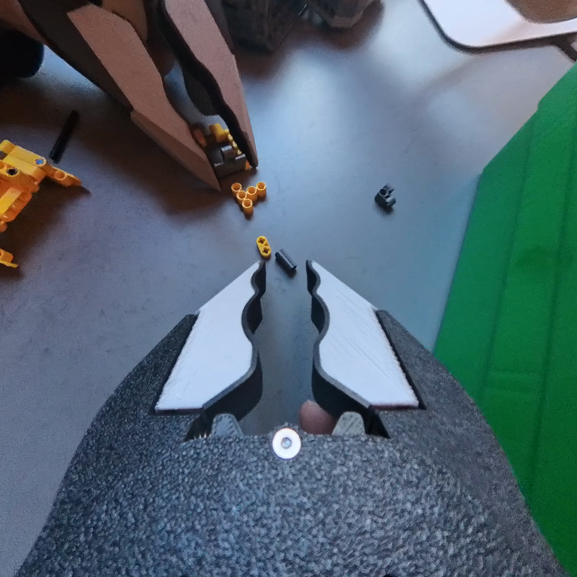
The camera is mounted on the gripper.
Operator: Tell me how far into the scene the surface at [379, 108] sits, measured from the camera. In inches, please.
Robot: The surface at [379, 108] sits about 8.5 in away.
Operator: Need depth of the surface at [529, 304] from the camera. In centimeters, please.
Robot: Approximately 9.4 cm.
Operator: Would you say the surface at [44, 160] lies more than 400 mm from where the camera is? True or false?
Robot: false
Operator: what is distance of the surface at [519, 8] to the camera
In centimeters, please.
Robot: 18.0 cm, roughly.
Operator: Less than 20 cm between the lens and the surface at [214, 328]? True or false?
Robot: true
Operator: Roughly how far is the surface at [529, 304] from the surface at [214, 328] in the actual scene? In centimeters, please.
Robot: approx 12.0 cm
